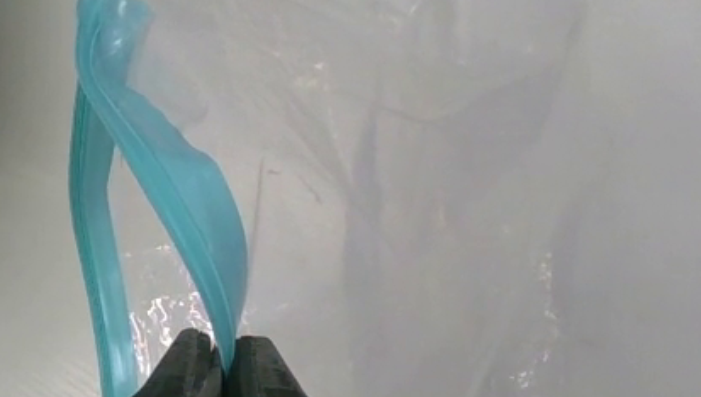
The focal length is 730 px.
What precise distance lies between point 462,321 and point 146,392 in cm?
28.8

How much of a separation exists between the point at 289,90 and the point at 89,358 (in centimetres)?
18.5

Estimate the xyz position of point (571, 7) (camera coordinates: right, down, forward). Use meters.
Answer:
(0.112, -0.098, 0.409)

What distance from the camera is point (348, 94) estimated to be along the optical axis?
0.394 metres

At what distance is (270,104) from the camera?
0.387m

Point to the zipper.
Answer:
[185,212]

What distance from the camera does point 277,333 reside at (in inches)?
14.47

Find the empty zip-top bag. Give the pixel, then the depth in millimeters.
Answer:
(448, 173), 388 millimeters

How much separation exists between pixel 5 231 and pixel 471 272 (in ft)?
0.875

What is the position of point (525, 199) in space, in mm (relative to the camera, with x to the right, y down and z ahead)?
(86, 1, 388)

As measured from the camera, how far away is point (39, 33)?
436mm

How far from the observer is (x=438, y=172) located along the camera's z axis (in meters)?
0.387

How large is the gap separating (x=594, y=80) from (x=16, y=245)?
331 millimetres

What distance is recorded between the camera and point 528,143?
39.4 cm

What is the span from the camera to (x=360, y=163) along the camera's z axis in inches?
15.10

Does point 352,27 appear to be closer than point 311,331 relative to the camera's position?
No

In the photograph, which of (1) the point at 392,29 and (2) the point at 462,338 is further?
(1) the point at 392,29

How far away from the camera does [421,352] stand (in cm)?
37.1
